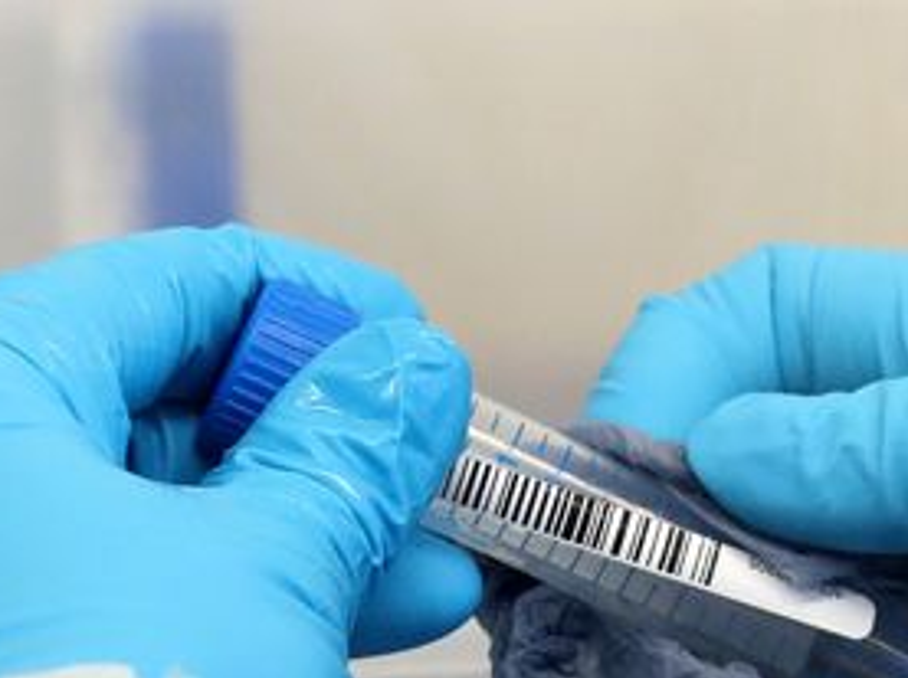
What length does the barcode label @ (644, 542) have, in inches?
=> about 2.0 in
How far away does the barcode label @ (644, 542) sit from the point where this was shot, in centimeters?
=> about 41.3 cm
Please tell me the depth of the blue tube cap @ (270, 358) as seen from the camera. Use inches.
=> about 16.0 in
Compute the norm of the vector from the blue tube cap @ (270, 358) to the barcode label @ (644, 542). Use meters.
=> about 0.046 m
